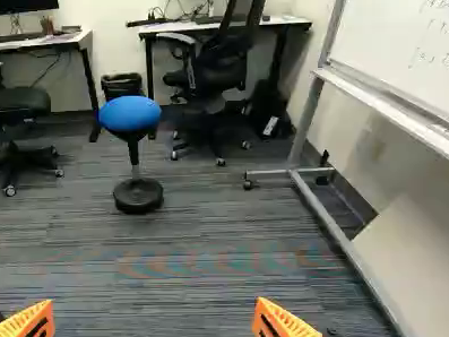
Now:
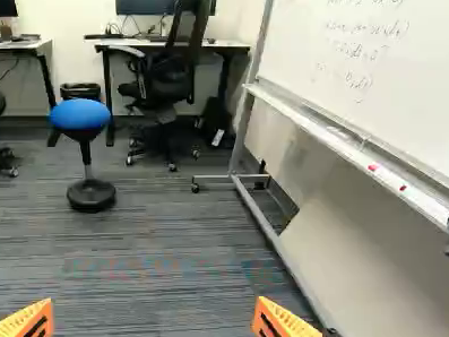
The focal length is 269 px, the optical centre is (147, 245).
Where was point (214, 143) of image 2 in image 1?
[266, 131]
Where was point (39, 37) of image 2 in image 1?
[79, 29]
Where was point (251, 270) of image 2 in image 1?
[316, 281]
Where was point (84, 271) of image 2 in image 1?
[134, 279]
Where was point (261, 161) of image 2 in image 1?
[323, 152]
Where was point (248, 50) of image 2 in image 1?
[309, 26]
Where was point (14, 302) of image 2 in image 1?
[64, 310]
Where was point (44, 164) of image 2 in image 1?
[89, 162]
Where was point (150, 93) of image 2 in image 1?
[200, 82]
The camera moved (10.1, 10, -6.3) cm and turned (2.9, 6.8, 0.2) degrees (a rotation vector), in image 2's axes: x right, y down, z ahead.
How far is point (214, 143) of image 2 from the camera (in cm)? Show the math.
In image 1: (266, 131)
Lens distortion: small
Without the rotation = (266, 131) rotated by (-2.9, -6.8, -0.2) degrees = (227, 151)
Parallax in x = 227 − 214 = 13 px
Pixels from centre = 227 − 147 = 80 px
Depth = (focal length × move right − pixels from centre × move ahead) ÷ parallax = (269 × 10.1 − 80 × (-6.3)) ÷ 13 = (2716.9 − (-504)) ÷ 13 = 3220.9 ÷ 13 = 247.8 cm
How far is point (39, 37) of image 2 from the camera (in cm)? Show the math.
In image 1: (79, 29)
Lens distortion: small
Without the rotation = (79, 29) rotated by (-2.9, -6.8, -0.2) degrees = (46, 43)
Parallax in x = 46 − 39 = 7 px, too small to triangulate
Estimated depth ≈ 236.1 cm
